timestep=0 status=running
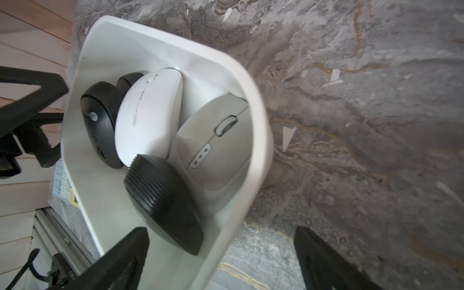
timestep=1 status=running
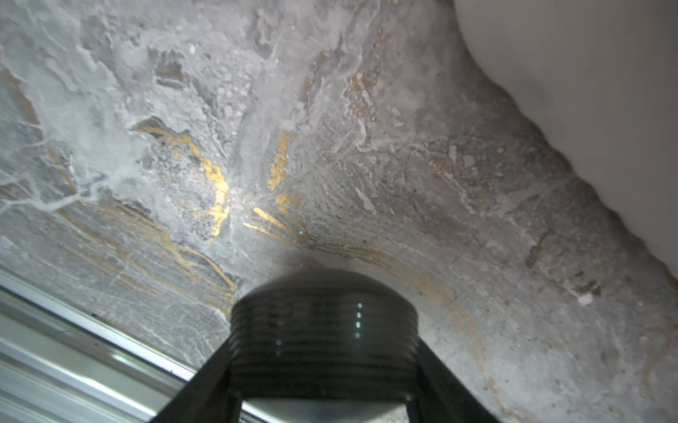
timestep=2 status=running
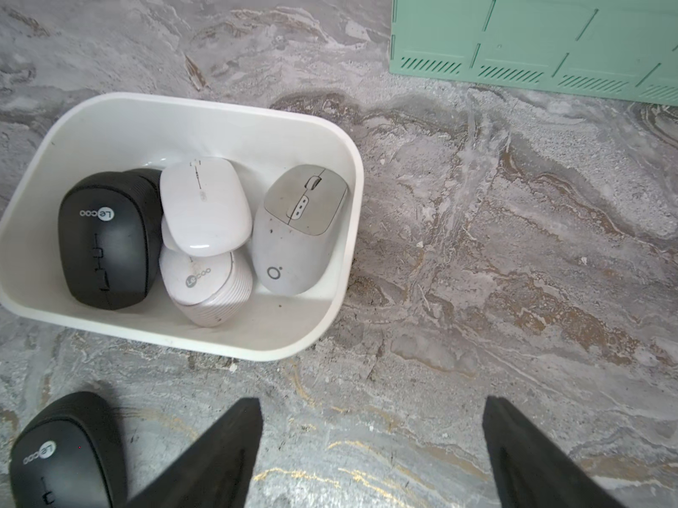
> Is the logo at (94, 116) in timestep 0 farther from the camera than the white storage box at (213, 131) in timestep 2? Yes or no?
No.
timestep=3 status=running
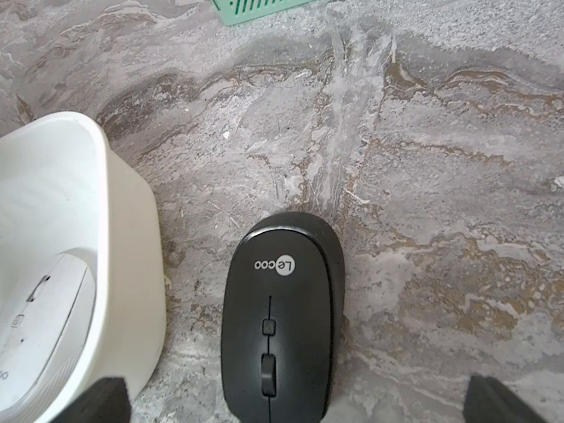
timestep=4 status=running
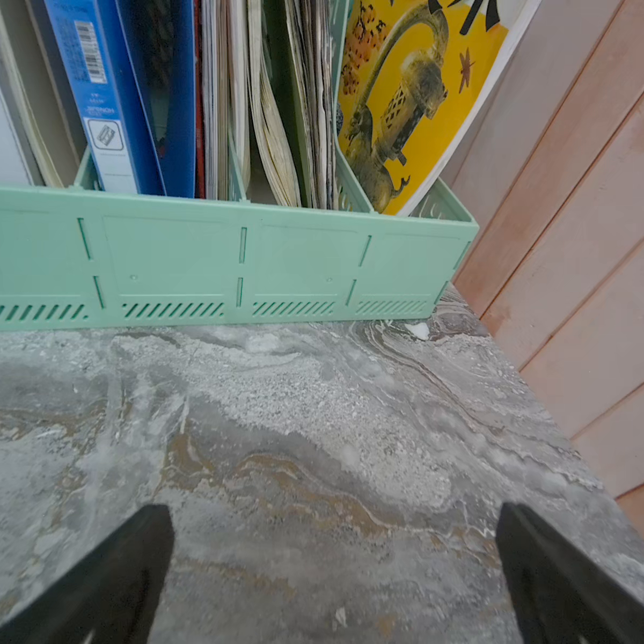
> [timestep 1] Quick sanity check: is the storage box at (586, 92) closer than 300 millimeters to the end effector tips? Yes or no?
Yes.
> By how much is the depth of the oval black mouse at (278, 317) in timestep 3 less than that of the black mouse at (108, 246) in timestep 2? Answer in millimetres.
35 millimeters.
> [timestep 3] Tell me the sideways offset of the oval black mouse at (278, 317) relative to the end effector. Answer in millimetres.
Left: 11 millimeters.
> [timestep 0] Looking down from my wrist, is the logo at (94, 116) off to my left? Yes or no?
Yes.
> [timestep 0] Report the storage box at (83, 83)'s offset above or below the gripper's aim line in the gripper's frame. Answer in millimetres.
Up: 61 millimeters.
